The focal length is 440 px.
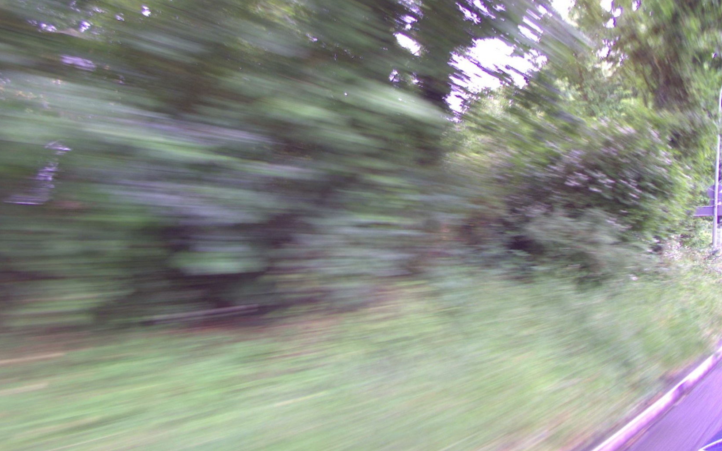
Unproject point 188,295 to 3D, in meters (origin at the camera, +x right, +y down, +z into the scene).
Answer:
(-1.69, 0.66, 4.26)

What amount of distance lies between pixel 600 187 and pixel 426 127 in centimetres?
660

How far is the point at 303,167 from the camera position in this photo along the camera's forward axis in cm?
352

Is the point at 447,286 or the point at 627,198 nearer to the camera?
the point at 447,286

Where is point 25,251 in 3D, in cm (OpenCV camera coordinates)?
(-249, 18, 325)

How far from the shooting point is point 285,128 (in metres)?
4.42

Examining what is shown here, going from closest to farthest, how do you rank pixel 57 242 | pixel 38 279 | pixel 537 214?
pixel 38 279 → pixel 57 242 → pixel 537 214

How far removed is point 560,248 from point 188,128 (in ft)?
19.5

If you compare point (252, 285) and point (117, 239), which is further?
point (252, 285)

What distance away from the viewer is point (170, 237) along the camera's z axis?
5057 mm

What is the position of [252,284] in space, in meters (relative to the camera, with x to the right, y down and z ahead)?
(-1.04, 0.54, 4.20)

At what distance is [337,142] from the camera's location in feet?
12.9

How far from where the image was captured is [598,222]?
293 inches

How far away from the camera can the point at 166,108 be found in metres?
4.36

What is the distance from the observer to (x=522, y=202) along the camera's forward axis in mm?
9056

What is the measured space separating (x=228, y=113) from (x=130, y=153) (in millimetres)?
988

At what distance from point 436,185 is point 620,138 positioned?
5.48 meters

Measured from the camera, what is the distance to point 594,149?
9.92 m

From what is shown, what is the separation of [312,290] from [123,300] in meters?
1.82

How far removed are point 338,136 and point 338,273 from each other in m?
1.02

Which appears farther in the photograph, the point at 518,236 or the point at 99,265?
the point at 518,236

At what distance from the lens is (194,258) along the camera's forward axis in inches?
135

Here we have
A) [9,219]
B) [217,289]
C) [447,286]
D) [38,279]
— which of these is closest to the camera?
[38,279]
